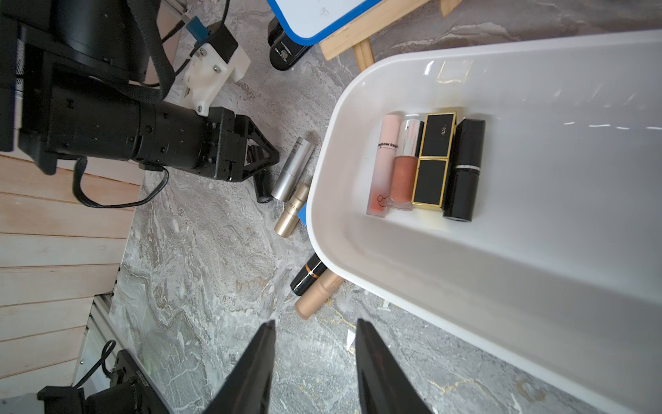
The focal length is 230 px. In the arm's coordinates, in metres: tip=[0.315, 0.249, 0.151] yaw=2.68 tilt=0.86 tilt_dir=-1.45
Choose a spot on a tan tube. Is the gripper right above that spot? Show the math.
Tan tube: pixel (317, 293)
Where the gripper would land: (330, 337)
Gap right in the image ≈ -0.083 m
Gap up in the image ≈ -0.001 m
Image right, in the arm's axes = (cos(yaw), sin(yaw)) = (cos(2.68), sin(2.68)) = (-0.895, 0.445)
Image up, in the arm's axes = (-sin(yaw), cos(yaw)) = (-0.445, -0.895)
Move = gap right × image right + gap up × image up = -0.083 × (-0.895, 0.445) + (-0.001) × (-0.445, -0.895) = (0.075, -0.036) m
Goal = tip + move = (0.315, 0.249) + (0.075, -0.036) = (0.390, 0.213) m
Length of the move = √(0.075² + (-0.036)²) = 0.083 m
Lined up (within 0.02 m)? 0.083 ≥ 0.02, so no
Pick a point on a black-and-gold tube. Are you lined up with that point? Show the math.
Black-and-gold tube: pixel (308, 275)
Where the gripper would land: (330, 337)
Gap right in the image ≈ -0.094 m
Gap up in the image ≈ 0.015 m
Image right, in the arm's axes = (cos(yaw), sin(yaw)) = (cos(2.68), sin(2.68)) = (-0.895, 0.445)
Image up, in the arm's axes = (-sin(yaw), cos(yaw)) = (-0.445, -0.895)
Move = gap right × image right + gap up × image up = -0.094 × (-0.895, 0.445) + 0.015 × (-0.445, -0.895) = (0.077, -0.055) m
Goal = tip + move = (0.315, 0.249) + (0.077, -0.055) = (0.392, 0.194) m
Length of the move = √(0.077² + (-0.055)²) = 0.095 m
Lined up (within 0.02 m)? 0.095 ≥ 0.02, so no
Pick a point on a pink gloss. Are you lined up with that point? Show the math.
Pink gloss: pixel (382, 164)
Where the gripper would land: (330, 337)
Gap right in the image ≈ -0.007 m (as if seen from straight overhead; perspective puts the point's pixel right of the landing spot)
Gap up in the image ≈ 0.111 m
Image right, in the arm's axes = (cos(yaw), sin(yaw)) = (cos(2.68), sin(2.68)) = (-0.895, 0.445)
Image up, in the arm's axes = (-sin(yaw), cos(yaw)) = (-0.445, -0.895)
Move = gap right × image right + gap up × image up = -0.007 × (-0.895, 0.445) + 0.111 × (-0.445, -0.895) = (-0.043, -0.102) m
Goal = tip + move = (0.315, 0.249) + (-0.043, -0.102) = (0.272, 0.147) m
Length of the move = √((-0.043)² + (-0.102)²) = 0.111 m
Lined up (within 0.02 m)? 0.111 ≥ 0.02, so no
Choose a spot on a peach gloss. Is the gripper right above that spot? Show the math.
Peach gloss: pixel (406, 167)
Where the gripper would land: (330, 337)
Gap right in the image ≈ 0.013 m
Gap up in the image ≈ 0.104 m
Image right, in the arm's axes = (cos(yaw), sin(yaw)) = (cos(2.68), sin(2.68)) = (-0.895, 0.445)
Image up, in the arm's axes = (-sin(yaw), cos(yaw)) = (-0.445, -0.895)
Move = gap right × image right + gap up × image up = 0.013 × (-0.895, 0.445) + 0.104 × (-0.445, -0.895) = (-0.058, -0.087) m
Goal = tip + move = (0.315, 0.249) + (-0.058, -0.087) = (0.257, 0.162) m
Length of the move = √((-0.058)² + (-0.087)²) = 0.105 m
Lined up (within 0.02 m)? 0.105 ≥ 0.02, so no
